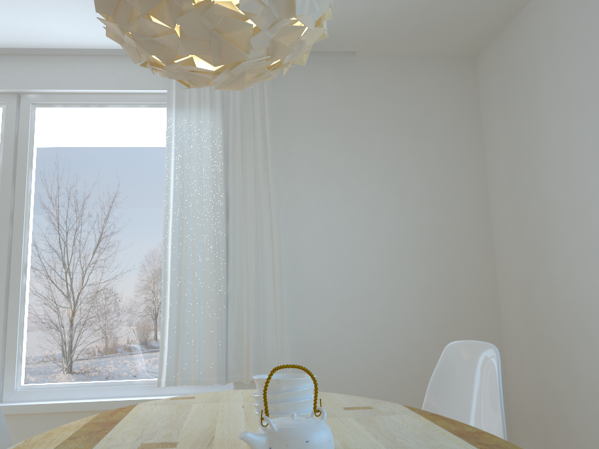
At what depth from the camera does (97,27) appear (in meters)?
3.35

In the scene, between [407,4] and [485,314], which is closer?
[407,4]

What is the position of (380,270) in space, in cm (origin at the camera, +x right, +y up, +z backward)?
(52, -29, -371)

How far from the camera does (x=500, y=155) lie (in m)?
3.68

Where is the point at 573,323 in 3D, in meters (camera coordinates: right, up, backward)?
(1.37, -0.49, -2.96)

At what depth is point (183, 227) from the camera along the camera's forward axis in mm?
3534

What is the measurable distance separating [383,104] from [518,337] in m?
1.69

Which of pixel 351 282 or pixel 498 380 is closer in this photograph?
pixel 498 380

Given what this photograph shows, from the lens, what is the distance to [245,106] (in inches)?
146

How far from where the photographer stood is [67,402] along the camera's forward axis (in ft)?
11.0

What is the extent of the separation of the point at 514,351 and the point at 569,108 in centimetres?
152

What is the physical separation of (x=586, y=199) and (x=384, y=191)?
128 centimetres

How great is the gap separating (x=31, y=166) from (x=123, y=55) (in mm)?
926

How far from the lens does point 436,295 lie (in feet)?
12.2

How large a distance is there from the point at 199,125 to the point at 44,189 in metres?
1.07

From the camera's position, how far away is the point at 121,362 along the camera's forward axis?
3.55 metres

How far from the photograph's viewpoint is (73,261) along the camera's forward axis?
3601 mm

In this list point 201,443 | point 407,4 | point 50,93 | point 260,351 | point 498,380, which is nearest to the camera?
point 201,443

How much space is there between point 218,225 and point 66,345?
1.18 meters

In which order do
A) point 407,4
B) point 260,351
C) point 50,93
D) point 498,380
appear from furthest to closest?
point 50,93
point 260,351
point 407,4
point 498,380

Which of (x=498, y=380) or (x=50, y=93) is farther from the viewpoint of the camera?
(x=50, y=93)

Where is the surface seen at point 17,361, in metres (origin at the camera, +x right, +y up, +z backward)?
(-1.69, -0.82, -3.47)

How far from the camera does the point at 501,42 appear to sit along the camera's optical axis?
3.61 metres
